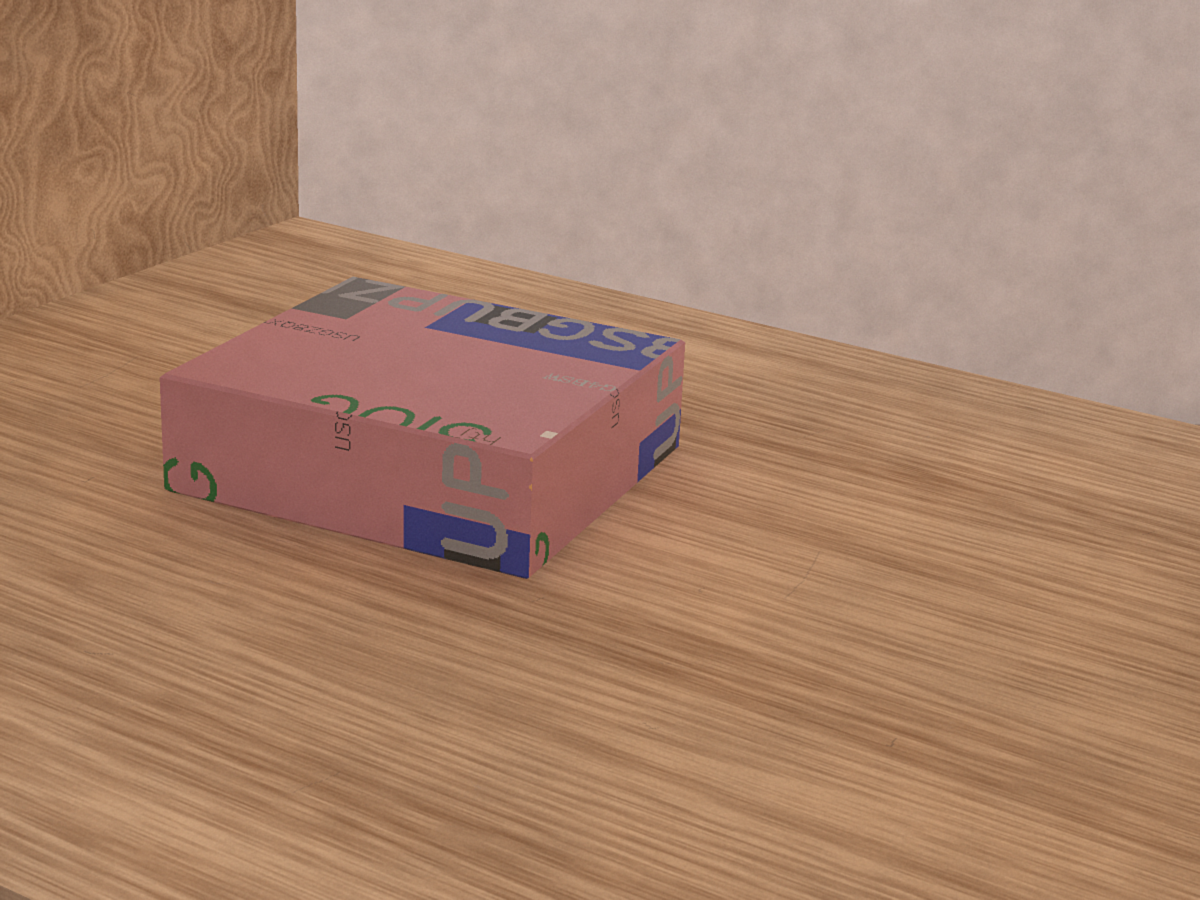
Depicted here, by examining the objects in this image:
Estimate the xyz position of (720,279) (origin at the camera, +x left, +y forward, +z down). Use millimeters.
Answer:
(-189, 3237, -267)

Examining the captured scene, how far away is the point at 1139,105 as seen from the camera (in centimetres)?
311.4

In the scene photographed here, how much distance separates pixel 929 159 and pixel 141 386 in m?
2.759

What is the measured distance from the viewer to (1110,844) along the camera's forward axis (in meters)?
0.333

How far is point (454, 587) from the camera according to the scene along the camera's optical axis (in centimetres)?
40.7

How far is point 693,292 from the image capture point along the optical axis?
10.651ft

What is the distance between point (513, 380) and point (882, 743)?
12.3 cm

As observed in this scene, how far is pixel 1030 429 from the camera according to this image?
0.498 metres

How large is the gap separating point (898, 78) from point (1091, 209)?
1.203 feet

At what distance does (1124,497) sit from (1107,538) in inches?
0.95

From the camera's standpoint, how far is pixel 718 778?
346 mm

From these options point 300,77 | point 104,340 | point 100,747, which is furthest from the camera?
point 300,77

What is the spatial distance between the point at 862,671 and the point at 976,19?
2819 mm

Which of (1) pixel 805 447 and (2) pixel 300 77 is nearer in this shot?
(1) pixel 805 447

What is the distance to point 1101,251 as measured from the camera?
10.510ft

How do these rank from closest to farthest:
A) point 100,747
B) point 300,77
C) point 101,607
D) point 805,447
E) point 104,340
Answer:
point 100,747 → point 101,607 → point 805,447 → point 104,340 → point 300,77

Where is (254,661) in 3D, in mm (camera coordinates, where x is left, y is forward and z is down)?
(63, 376, 38)

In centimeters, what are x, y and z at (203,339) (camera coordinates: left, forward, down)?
(10.2, 53.1, -2.8)

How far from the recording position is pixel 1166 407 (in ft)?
10.828

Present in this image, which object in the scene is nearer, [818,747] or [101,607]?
[818,747]

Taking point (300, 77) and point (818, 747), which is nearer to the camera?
point (818, 747)

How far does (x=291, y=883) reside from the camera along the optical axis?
313 mm
